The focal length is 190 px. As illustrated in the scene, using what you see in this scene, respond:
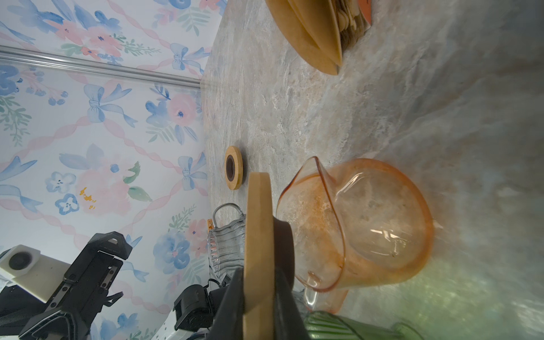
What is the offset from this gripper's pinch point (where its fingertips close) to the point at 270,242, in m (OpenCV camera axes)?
(0.006, -0.022, -0.015)

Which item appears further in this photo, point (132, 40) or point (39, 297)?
point (132, 40)

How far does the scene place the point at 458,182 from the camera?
131mm

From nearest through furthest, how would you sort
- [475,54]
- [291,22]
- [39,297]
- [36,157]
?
[475,54] → [291,22] → [39,297] → [36,157]

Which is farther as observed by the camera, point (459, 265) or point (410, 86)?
point (410, 86)

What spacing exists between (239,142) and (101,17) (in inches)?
22.28

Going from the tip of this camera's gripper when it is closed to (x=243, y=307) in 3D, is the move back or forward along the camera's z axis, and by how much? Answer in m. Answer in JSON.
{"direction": "back", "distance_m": 0.021}

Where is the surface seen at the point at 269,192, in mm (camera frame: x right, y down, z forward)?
(5, 11, 96)

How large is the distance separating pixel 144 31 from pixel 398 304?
2.830ft

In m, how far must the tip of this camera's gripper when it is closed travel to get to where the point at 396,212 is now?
0.14

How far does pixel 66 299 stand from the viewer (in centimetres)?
27.6

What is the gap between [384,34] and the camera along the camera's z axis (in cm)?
16.9

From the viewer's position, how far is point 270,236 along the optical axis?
81 mm

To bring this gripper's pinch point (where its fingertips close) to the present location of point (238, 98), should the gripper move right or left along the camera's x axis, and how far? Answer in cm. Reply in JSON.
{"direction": "left", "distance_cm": 4.6}

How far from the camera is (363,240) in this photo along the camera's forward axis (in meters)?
0.19

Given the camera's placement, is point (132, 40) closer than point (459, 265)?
No

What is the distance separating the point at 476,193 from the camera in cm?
12.4

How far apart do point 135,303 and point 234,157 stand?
0.66 meters

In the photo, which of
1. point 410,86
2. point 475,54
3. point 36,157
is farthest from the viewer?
point 36,157

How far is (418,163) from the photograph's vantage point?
0.15 metres

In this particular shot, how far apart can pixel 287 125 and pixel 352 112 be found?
11.3cm

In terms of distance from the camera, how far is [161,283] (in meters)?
0.73

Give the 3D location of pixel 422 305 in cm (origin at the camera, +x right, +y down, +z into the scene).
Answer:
(13.2, 10.1, 15.1)

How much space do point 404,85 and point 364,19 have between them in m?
0.07

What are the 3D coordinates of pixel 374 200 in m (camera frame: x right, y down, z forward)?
(0.112, 0.027, 0.182)

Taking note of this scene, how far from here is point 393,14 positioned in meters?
0.16

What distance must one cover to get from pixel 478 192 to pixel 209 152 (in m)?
0.72
